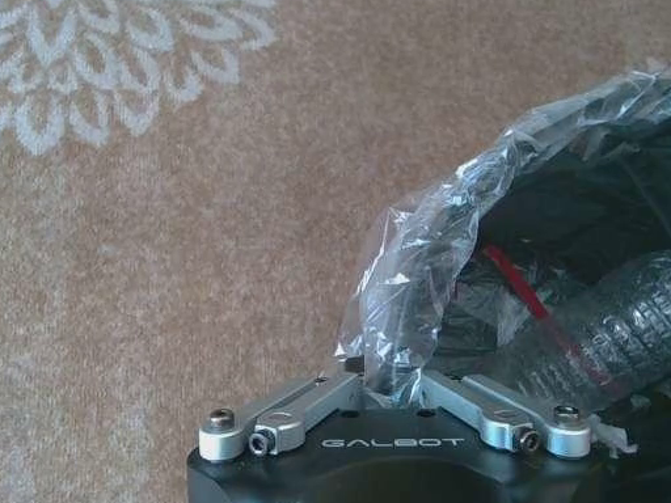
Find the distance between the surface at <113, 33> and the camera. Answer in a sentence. From the look of it, the surface at <113, 33> is 19.2 in from the camera.
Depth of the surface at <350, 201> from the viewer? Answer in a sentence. In camera coordinates, the surface at <350, 201> has a depth of 18.6 in.
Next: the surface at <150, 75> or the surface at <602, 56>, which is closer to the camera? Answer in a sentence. Depth-wise, of the surface at <150, 75> and the surface at <602, 56>, the nearer is the surface at <150, 75>.
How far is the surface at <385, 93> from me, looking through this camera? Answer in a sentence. Measured from the camera, the surface at <385, 93> is 20.0 in away.
